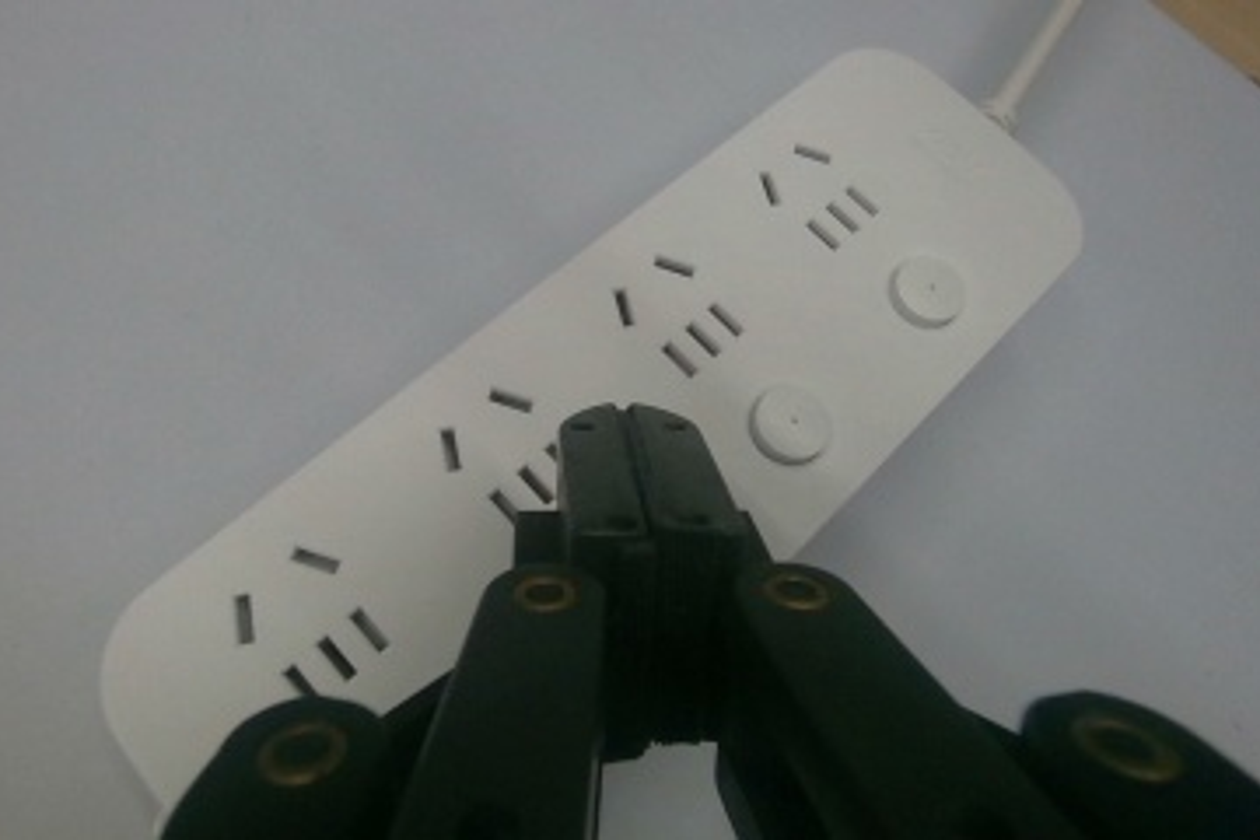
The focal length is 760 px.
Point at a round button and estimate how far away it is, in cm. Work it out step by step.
Position in the image: (789, 414)
Opposite edges: (761, 397), (818, 454)
Size in the image = √((818 - 761)² + (454 - 397)²) = 81 px
Physical size ≈ 1.4 cm
Distance from the camera = focal length × physical size / size in the image = 760 × 1.4 / 81 = 13.1 cm
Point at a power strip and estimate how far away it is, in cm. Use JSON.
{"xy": [789, 306], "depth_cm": 14.3}
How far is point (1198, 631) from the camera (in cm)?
16.4
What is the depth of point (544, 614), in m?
0.068
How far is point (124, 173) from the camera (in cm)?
17.5
